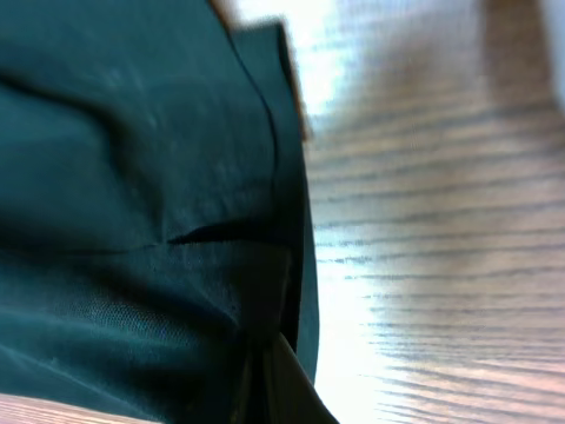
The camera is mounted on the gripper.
> What distance is pixel (28, 45) from the camera at? Use millimetres. Spell it out.
one hundred sixty millimetres
> how far apart pixel (160, 172) and pixel (28, 45)
Use millimetres. Spell it out.
eighty millimetres
> What's the z-distance of pixel (247, 257) from the camera? Use millimetres. Spell it out.
one hundred seventy-eight millimetres
> Could you check which is nearer to the camera, pixel (314, 130) or pixel (431, 328)?
pixel (314, 130)
> Please tell me the depth of pixel (160, 172) as seen from the camera. Use millimetres. Spell it out.
one hundred seventy-two millimetres
